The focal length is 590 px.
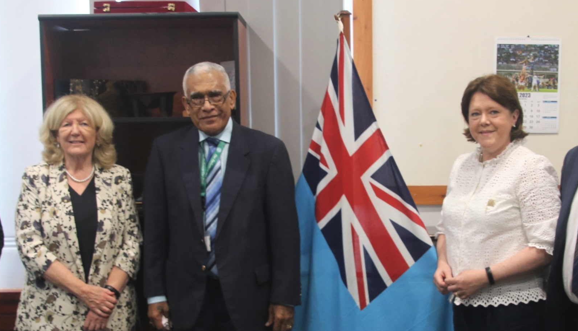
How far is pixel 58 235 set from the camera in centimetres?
218

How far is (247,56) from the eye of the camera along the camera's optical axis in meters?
2.84

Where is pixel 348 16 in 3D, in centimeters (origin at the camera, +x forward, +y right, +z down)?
(269, 27, -67)

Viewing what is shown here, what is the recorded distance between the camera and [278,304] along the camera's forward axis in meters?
2.20

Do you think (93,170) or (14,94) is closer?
(93,170)

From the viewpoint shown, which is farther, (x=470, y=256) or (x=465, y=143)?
(x=465, y=143)

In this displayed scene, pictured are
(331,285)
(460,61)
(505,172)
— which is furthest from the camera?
(460,61)

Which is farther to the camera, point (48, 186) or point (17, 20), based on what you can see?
point (17, 20)

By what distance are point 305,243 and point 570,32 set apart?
1.64 metres

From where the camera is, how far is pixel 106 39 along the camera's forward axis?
9.56 feet

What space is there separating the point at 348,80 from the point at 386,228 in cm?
65

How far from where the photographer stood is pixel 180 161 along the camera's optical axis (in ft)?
7.32

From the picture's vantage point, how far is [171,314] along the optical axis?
7.19 ft

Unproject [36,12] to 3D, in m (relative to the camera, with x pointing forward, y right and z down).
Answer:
(2.94, -1.27, -0.77)

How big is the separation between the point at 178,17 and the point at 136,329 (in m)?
1.34

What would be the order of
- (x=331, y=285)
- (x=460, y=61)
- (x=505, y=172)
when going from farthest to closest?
1. (x=460, y=61)
2. (x=331, y=285)
3. (x=505, y=172)

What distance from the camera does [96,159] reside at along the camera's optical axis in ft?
7.71

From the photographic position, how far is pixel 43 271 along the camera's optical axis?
7.02 ft

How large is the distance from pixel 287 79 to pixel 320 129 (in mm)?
413

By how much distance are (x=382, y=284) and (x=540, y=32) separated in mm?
1467

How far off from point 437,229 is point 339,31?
983 millimetres

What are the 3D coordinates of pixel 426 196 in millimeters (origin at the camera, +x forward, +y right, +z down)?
(2924, 673, 154)

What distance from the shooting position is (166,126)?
2.91 meters
